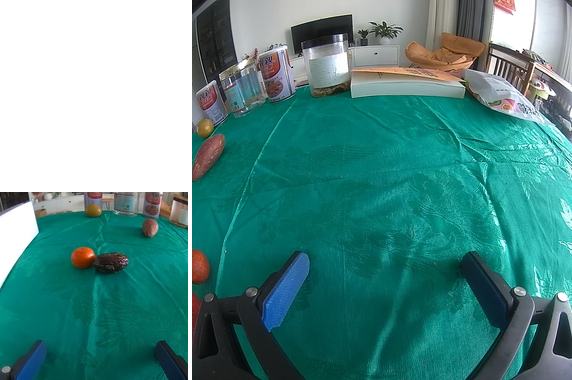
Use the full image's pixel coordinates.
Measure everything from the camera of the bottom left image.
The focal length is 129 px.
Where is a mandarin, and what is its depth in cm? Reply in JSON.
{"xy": [83, 257], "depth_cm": 14.9}
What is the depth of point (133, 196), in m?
0.273
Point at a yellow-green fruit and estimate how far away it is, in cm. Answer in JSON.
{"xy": [93, 210], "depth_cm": 29.1}
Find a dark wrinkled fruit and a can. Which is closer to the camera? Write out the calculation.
Dark wrinkled fruit: pixel (111, 262), depth ≈ 13.9 cm
Can: pixel (93, 195), depth ≈ 27.9 cm
Compare the depths: 13.9 < 27.9
Closer to the camera: dark wrinkled fruit
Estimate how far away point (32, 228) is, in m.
0.217
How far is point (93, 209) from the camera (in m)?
0.290
